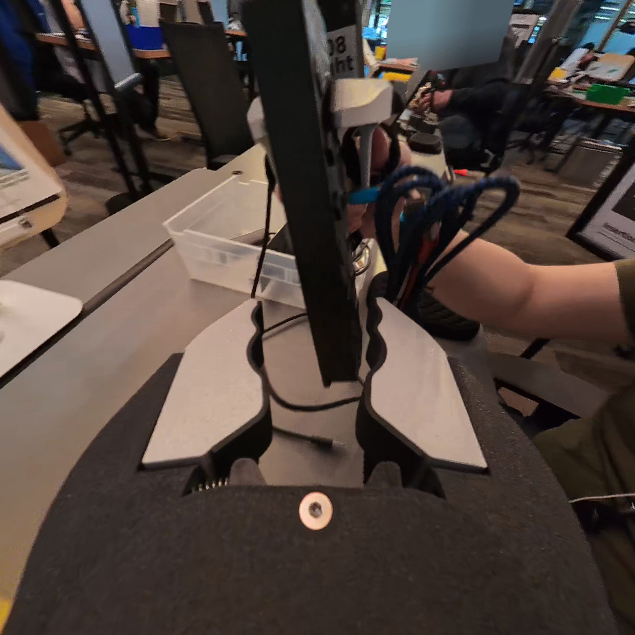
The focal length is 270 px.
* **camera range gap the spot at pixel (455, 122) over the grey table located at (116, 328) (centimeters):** 124.2
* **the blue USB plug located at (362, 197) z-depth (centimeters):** 14.1
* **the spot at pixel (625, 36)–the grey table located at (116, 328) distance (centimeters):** 669.9
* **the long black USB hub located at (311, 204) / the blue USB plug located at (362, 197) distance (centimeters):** 3.9
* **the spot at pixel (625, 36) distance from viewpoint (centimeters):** 367.9
